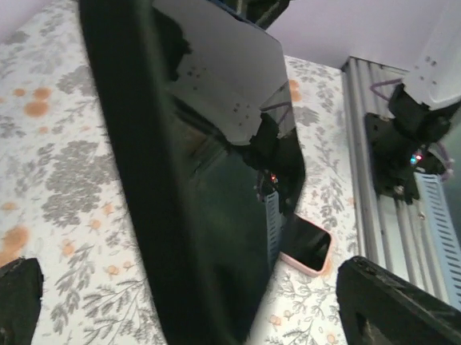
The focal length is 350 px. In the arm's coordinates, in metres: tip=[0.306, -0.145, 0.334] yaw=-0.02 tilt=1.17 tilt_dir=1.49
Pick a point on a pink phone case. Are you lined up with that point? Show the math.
Pink phone case: pixel (289, 260)
Going straight down, the gripper lands at: (188, 277)
Offset right in the image ≈ 0.176 m
Offset up in the image ≈ 0.161 m
Image right, in the arm's axes = (cos(yaw), sin(yaw)) = (cos(-0.02), sin(-0.02)) = (1.000, -0.020)
Image up, in the arm's axes = (-sin(yaw), cos(yaw)) = (0.020, 1.000)
Move = offset right × image right + offset up × image up = 0.176 × (1.000, -0.020) + 0.161 × (0.020, 1.000) = (0.179, 0.157) m
Goal = tip + move = (0.306, -0.145) + (0.179, 0.157) = (0.485, 0.012) m
Distance to move = √(0.179² + 0.157²) = 0.238 m
Lined up (within 0.02 m)? 0.238 ≥ 0.02, so no
